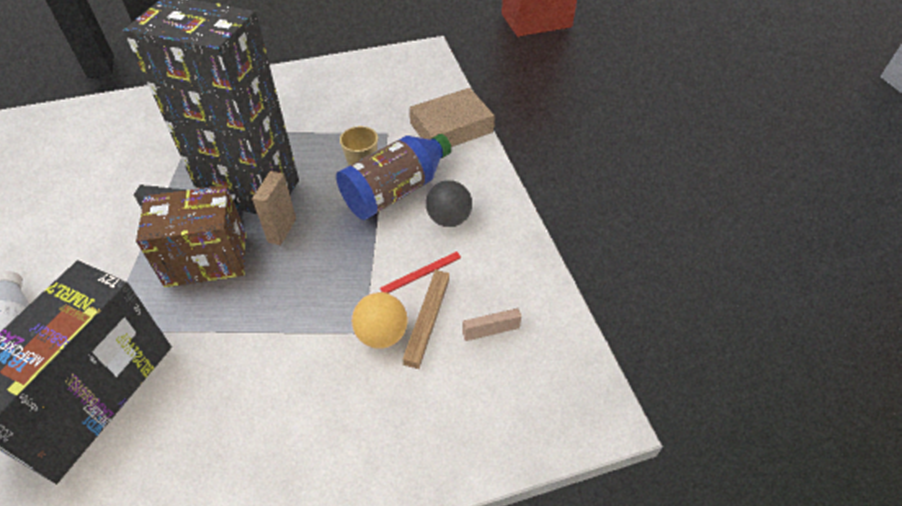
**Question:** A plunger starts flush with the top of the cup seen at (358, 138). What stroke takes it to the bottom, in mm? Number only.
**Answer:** 39

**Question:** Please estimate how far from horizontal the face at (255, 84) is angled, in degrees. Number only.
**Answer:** 90

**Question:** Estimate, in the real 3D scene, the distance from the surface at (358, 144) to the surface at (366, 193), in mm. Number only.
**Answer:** 134

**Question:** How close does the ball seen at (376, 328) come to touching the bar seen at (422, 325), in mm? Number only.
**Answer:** 8

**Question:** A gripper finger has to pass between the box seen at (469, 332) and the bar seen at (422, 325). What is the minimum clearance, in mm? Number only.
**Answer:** 31

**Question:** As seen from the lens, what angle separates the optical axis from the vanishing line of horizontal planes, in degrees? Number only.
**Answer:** 53

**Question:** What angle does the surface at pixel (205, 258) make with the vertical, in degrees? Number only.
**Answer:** 0

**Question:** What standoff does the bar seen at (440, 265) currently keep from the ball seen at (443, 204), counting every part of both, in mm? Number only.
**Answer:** 31

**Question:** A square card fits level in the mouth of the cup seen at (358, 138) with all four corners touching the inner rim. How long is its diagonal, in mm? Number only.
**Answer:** 45

